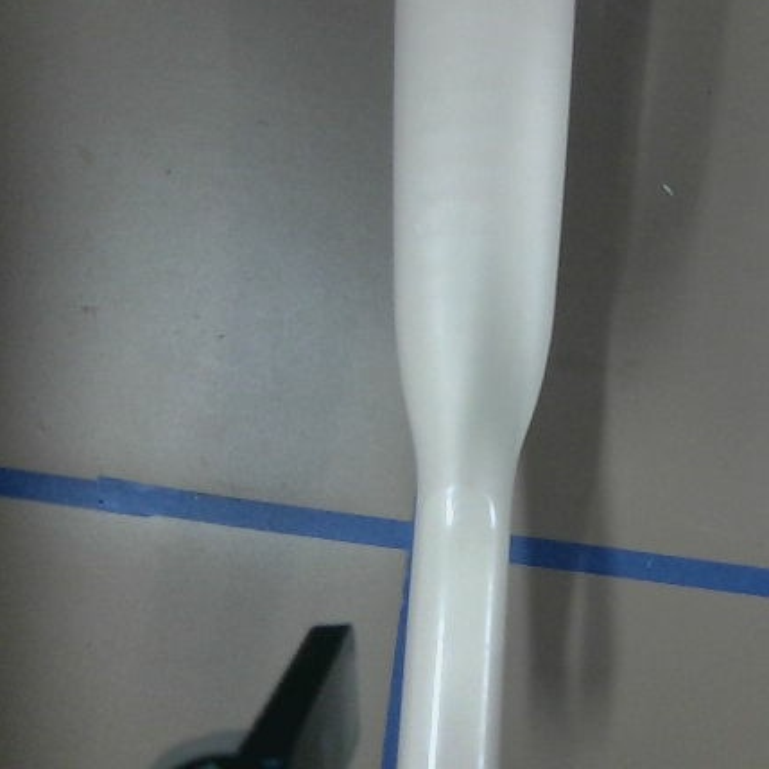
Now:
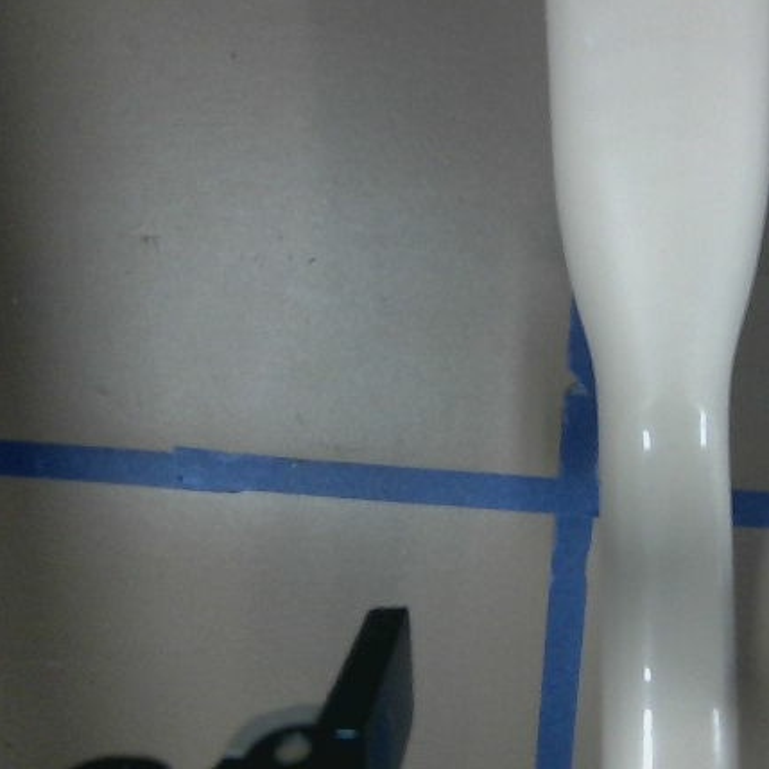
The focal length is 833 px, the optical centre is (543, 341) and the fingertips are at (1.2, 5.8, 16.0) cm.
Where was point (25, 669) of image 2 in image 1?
out of view
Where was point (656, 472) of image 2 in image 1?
[454, 547]
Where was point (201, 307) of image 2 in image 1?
[128, 366]
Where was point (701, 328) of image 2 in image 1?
[494, 436]
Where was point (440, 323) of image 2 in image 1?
[322, 393]
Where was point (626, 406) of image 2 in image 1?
[435, 491]
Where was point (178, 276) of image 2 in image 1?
[111, 340]
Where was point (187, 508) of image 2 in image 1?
[106, 527]
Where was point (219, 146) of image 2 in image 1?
[151, 240]
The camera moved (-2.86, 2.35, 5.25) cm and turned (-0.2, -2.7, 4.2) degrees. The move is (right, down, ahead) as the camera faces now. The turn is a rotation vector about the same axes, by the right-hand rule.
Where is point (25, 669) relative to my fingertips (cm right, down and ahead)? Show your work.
Match in image 1: out of view, so can't triangulate
Estimated depth ≈ 22.6 cm
Right of the camera = (x - centre x) · depth / focal length = (25 - 543) · 22.6 / 833 = -14.1 cm
Down from the camera = (y - centre y) · depth / focal length = (669 - 341) · 22.6 / 833 = 8.9 cm
From the fingertips = (right, down, depth) - fingertips = (-14.1, 8.9, 22.6) - (1.2, 5.8, 16.0) = (-15.3, 3.1, 6.6) cm
Would closing now pinch that exact spot? no
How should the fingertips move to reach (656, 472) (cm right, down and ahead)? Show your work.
Match in image 1: (454, 547)
Lens distortion: small
Without the rotation = (454, 547) rotated by (0.2, 2.7, -4.2) degrees = (509, 548)
Parallax in x = 509 - 656 = -147 px
Pixels from centre = 509 - 543 = -34 px
Depth = (focal length · move right - pixels from centre · move ahead) / parallax = (833 · (-2.86) - (-34) · 5.25) / (-147) = (-2382.38 - (-178.5)) / (-147) = -2203.88 / (-147) = 15.0 cm
Right of the camera = (x - centre x) · depth / focal length = (656 - 543) · 15.0 / 833 = 2.0 cm
Down from the camera = (y - centre y) · depth / focal length = (472 - 341) · 15.0 / 833 = 2.4 cm
From the fingertips = (right, down, depth) - fingertips = (2.0, 2.4, 15.0) - (1.2, 5.8, 16.0) = (0.8, -3.4, -1.0) cm
Would closing now pinch that exact spot? no
